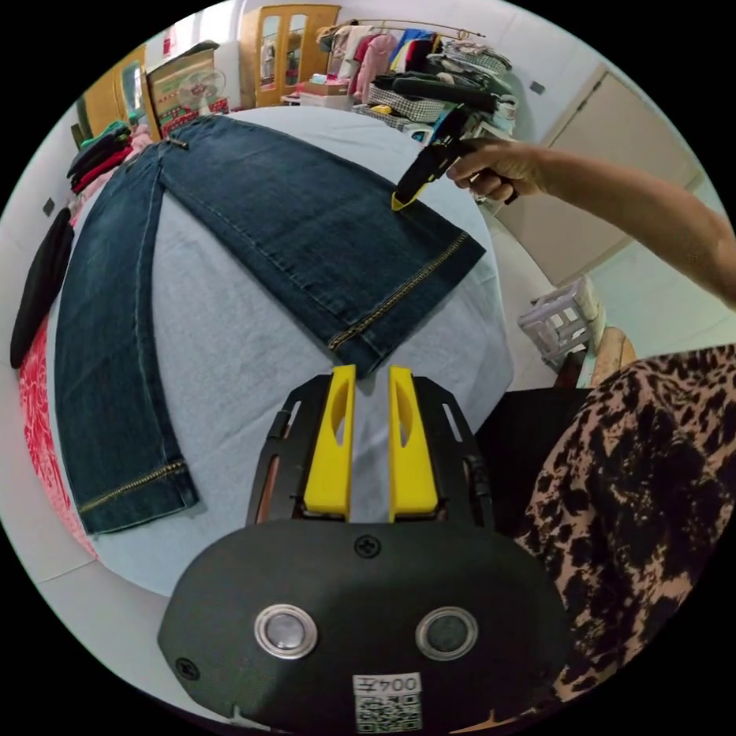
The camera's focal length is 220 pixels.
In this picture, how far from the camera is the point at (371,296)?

31 cm

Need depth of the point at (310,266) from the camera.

31 cm

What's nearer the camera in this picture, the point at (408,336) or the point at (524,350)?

the point at (408,336)

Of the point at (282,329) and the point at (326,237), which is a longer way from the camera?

the point at (326,237)

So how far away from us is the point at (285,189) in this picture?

35 cm

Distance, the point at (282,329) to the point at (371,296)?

13 cm

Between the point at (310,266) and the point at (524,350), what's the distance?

204 cm

